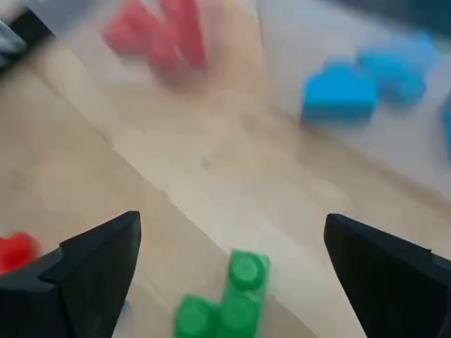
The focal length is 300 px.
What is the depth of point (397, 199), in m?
0.265
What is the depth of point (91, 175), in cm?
33.9
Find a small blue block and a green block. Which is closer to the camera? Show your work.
Small blue block: pixel (341, 92), depth ≈ 27.9 cm
Green block: pixel (242, 299), depth ≈ 22.8 cm
Comparison: 22.8 < 27.9
Closer: green block
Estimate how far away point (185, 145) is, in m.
0.331
